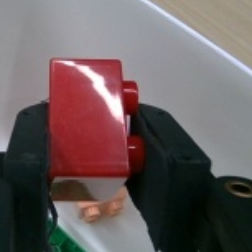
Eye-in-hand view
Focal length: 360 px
1. Is the white bin at x=205, y=84 further away from the camera than the peach brick at x=97, y=210?
A: No
B: Yes
A
2. Could you tell me how far apart the peach brick at x=97, y=210 and the white bin at x=205, y=84 really are?
A: 21.1 cm
B: 12.3 cm
B
3. Checking: how far is the surface at x=45, y=66 from my camera right now?
A: 47.4 cm
B: 67.2 cm
C: 33.5 cm
D: 23.6 cm
D
4. Which object has the greater depth, the red brick at x=86, y=116 or the surface at x=60, y=1?
A: the red brick at x=86, y=116
B: the surface at x=60, y=1
B
